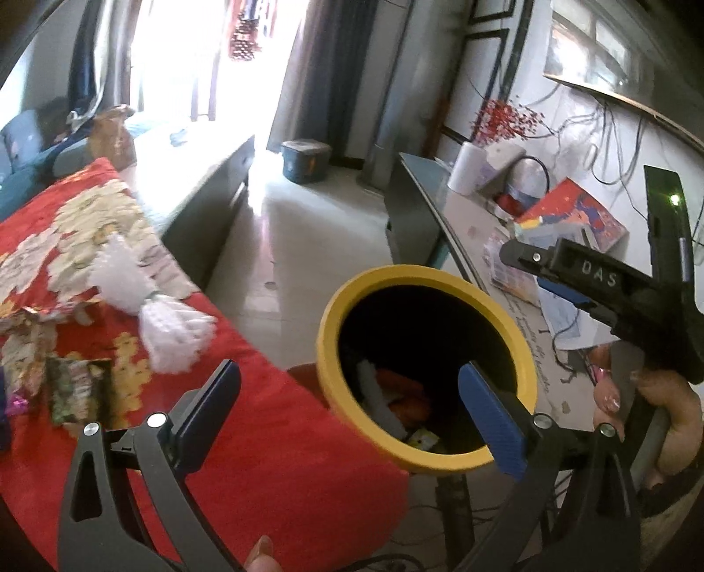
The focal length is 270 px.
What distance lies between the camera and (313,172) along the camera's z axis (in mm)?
1647

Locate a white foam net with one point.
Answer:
[150,308]

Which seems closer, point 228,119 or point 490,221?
point 490,221

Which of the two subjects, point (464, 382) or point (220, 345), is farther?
point (220, 345)

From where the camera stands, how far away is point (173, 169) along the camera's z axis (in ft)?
2.242

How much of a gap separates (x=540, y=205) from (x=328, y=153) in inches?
54.14

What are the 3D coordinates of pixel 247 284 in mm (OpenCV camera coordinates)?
(-392, -19, 982)

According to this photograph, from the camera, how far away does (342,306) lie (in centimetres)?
29.8

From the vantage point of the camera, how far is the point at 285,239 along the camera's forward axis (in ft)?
4.012

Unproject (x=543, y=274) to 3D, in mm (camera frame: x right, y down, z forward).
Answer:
(119, -9, 136)

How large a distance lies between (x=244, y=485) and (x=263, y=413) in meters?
0.045

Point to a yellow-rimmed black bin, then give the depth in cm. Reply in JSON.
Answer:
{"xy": [328, 334], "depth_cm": 26.4}

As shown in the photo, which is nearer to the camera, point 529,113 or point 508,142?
point 529,113

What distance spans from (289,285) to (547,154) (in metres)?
1.093

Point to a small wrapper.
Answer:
[75, 387]

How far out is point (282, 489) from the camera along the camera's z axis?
0.107m

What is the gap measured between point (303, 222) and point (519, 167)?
1.048 m

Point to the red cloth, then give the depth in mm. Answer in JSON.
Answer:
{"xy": [273, 445], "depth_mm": 125}

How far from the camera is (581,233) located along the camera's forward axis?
1.645 feet

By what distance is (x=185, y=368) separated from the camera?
131 millimetres

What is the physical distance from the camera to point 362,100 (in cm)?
158.9
